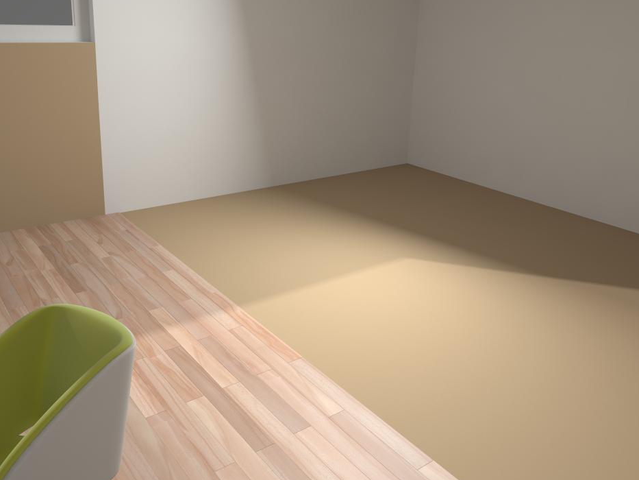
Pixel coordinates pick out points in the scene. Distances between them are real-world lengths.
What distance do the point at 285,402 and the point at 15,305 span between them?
1.67 metres

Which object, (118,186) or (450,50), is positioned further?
(450,50)

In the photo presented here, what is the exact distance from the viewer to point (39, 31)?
4.06 m

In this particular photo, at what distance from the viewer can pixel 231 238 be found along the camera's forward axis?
14.2ft

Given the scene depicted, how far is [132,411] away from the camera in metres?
2.54

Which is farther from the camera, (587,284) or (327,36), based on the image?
(327,36)

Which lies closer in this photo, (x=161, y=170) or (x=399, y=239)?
(x=399, y=239)

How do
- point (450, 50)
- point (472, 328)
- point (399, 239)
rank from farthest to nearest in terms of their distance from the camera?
point (450, 50) → point (399, 239) → point (472, 328)

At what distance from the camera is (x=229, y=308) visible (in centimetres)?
337

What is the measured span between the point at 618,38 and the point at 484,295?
2.45m

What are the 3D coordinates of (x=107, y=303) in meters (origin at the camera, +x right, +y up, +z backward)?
(-1.16, -0.34, -3.37)

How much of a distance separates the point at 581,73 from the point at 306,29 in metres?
2.37

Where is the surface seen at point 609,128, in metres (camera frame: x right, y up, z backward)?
(2.31, 0.88, -4.70)

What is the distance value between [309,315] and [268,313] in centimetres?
22

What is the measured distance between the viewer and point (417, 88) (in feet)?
20.4

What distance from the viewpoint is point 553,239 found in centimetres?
453

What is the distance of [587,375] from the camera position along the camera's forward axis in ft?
9.45

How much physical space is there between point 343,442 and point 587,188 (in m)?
3.55

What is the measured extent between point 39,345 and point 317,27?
4.33 metres

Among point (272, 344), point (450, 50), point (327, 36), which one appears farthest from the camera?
point (450, 50)

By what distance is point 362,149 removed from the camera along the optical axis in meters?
6.12

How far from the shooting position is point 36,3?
4007mm

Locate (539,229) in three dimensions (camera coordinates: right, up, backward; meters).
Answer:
(1.73, 0.08, -4.73)
